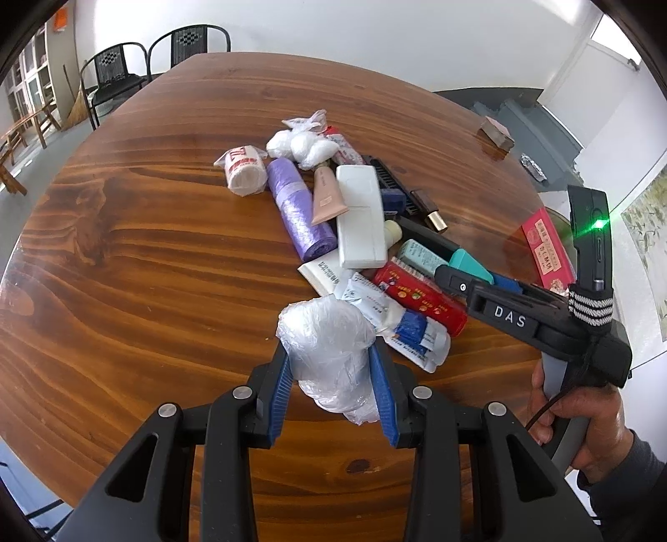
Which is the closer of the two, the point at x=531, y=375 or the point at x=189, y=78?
The point at x=531, y=375
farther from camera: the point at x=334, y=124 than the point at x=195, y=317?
Yep
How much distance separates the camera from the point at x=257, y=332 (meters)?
0.186 metres
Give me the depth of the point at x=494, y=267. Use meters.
0.280 metres
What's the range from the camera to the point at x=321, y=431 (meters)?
0.162 metres
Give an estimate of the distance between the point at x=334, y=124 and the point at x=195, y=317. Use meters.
0.333 metres
